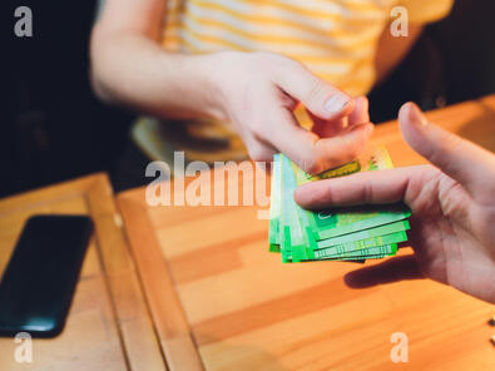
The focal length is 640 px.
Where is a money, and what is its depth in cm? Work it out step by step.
Position in the image: (332, 222)
Endpoints: (270, 211), (409, 224)
Span in the image = √((409 − 270)² + (224 − 211)²) = 140 px
Real span ≈ 10.5 cm
Depth = focal length × real span / span in the image = 640 × 10.5 / 140 = 48.0 cm
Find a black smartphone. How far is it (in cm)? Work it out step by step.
Position in the image: (40, 277)
Endpoints: (10, 335), (72, 216)
Span in the image = √((72 − 10)² + (335 − 216)²) = 134 px
Real span ≈ 12.0 cm
Depth = focal length × real span / span in the image = 640 × 12.0 / 134 = 57.3 cm
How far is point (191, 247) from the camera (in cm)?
60.2
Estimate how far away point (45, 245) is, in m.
0.603
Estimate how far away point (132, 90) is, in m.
0.712
